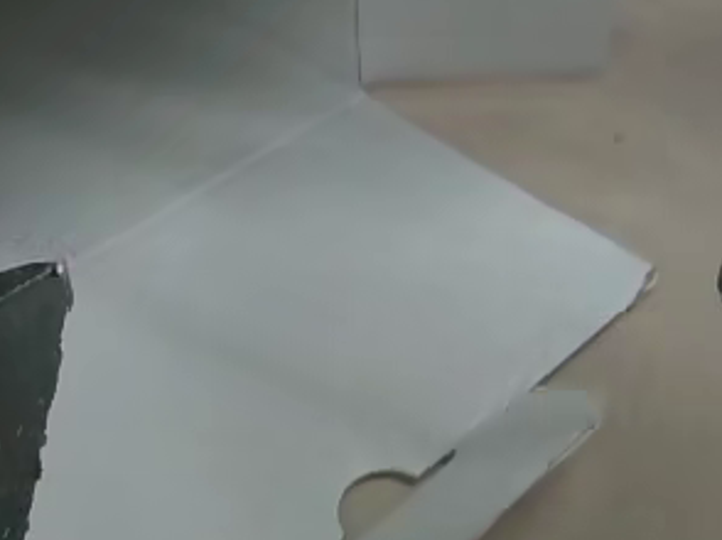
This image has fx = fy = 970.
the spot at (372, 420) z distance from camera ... 6.2 in
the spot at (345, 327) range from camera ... 6.9 in
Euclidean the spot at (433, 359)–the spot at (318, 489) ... 1.3 in
